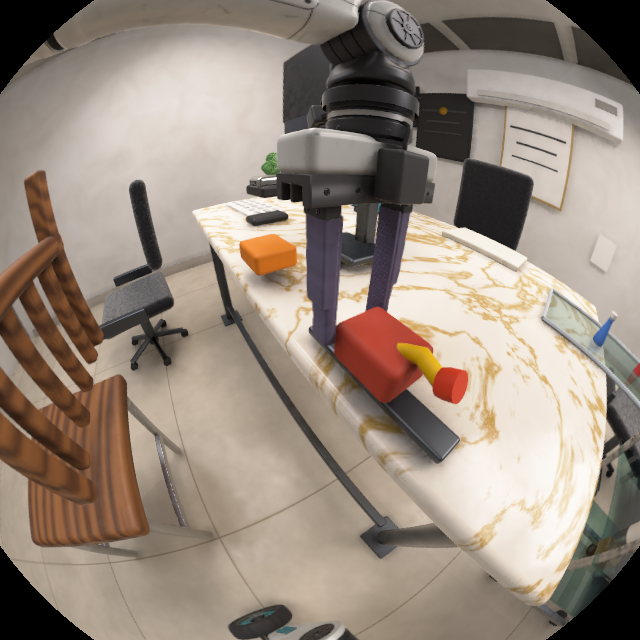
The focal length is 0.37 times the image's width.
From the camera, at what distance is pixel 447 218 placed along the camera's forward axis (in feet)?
8.160

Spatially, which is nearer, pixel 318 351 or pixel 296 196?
pixel 296 196

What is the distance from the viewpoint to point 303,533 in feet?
1.972

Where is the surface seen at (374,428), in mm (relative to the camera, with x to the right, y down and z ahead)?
(54, 107, 211)

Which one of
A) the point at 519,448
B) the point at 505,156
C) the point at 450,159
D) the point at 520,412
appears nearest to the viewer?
the point at 519,448

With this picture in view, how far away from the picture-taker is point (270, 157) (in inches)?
52.83

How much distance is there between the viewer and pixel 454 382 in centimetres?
14.1

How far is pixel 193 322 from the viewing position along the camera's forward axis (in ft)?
4.985

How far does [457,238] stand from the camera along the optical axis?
67.5cm

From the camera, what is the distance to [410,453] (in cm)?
18.7

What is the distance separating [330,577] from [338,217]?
100.0 cm

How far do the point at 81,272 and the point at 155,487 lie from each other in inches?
88.17

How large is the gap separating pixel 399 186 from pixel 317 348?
21.8 cm

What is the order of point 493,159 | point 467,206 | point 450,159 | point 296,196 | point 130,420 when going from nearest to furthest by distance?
point 296,196
point 130,420
point 467,206
point 493,159
point 450,159

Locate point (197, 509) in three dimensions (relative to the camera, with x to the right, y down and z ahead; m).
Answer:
(-0.479, 0.741, 0.623)

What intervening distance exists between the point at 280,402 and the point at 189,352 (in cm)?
68.4

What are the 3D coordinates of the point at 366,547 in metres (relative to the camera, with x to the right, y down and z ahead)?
(0.166, 0.810, 0.551)

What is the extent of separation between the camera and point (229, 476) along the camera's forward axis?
0.761 metres

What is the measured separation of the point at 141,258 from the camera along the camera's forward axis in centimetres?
186.6

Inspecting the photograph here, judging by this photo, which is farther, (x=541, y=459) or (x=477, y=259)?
(x=477, y=259)

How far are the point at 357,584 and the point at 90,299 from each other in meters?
3.021

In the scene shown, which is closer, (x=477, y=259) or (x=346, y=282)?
(x=346, y=282)

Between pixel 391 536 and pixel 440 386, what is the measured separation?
657mm
